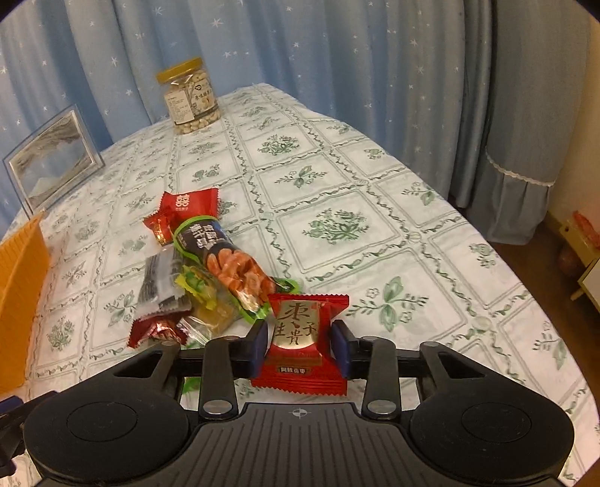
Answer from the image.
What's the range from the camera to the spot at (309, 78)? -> Looks like 0.747 m.
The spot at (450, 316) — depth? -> The depth is 0.158 m.
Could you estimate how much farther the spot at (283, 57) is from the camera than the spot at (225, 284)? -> Around 0.497 m deeper.
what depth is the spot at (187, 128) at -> Somewhere near 0.457 m.
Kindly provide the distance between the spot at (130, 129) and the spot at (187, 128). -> About 0.304 m apart.
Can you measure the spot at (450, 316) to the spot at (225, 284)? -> Looks like 0.149 m.
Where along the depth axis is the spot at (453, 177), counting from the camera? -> Roughly 1.173 m.
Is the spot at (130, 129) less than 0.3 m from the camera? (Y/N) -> N.
